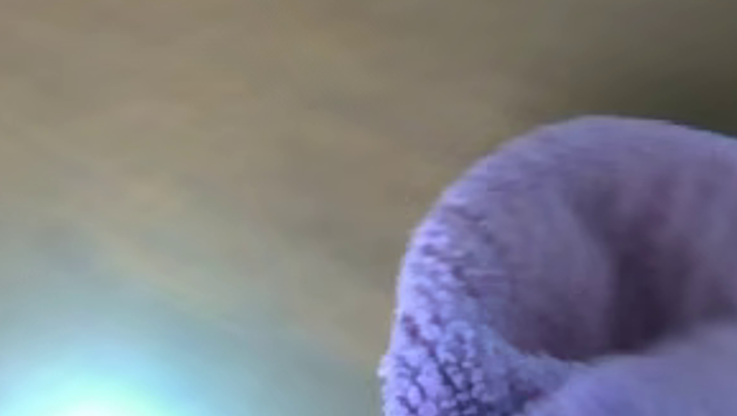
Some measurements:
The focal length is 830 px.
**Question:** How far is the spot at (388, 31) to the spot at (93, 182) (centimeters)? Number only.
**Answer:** 13.3

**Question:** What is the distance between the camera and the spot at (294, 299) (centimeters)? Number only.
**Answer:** 32.3

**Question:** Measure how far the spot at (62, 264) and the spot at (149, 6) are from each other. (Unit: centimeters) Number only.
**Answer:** 10.9

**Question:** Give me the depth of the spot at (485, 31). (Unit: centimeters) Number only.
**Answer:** 32.4

